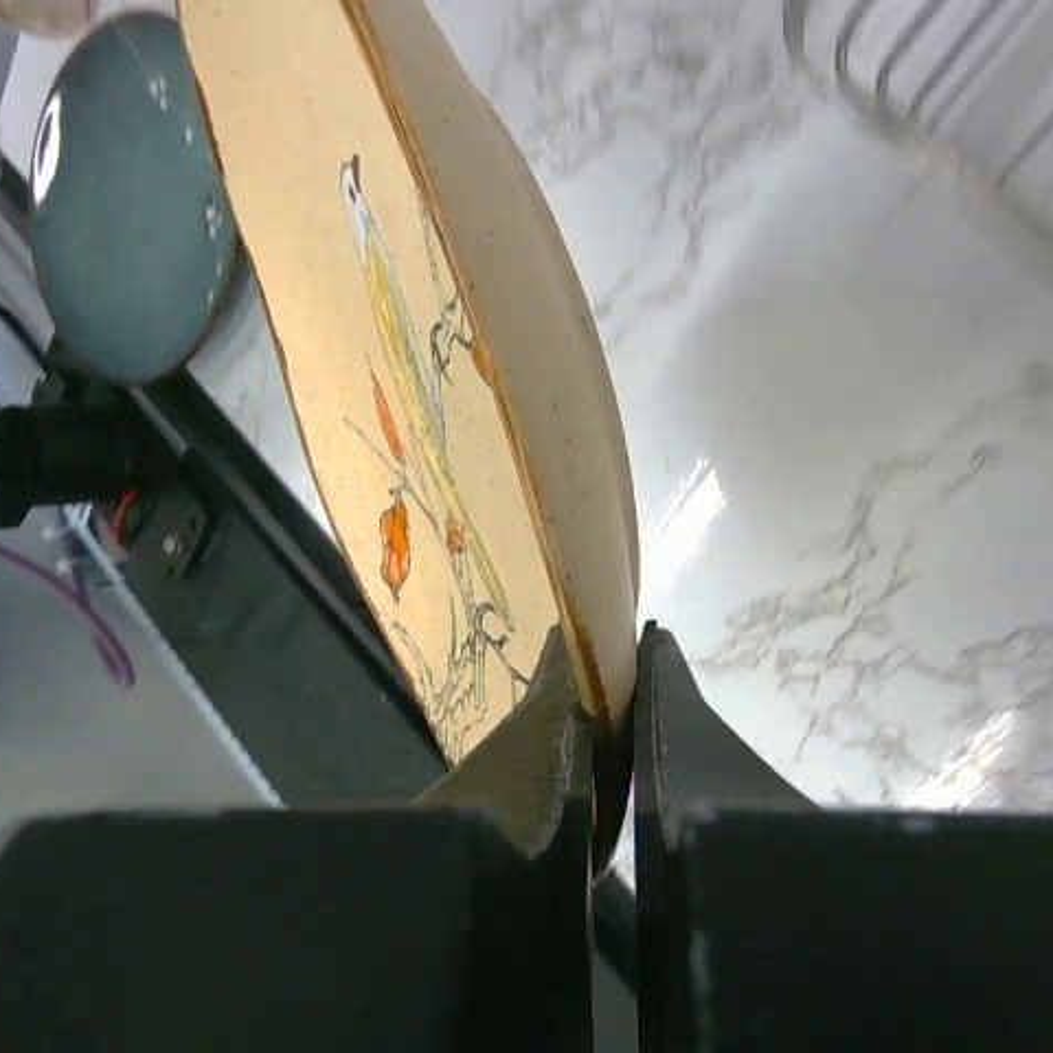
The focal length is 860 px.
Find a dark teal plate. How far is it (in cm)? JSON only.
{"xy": [134, 220], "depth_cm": 53.0}
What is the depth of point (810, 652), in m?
0.348
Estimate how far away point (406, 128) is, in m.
0.103
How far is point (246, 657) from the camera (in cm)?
52.0
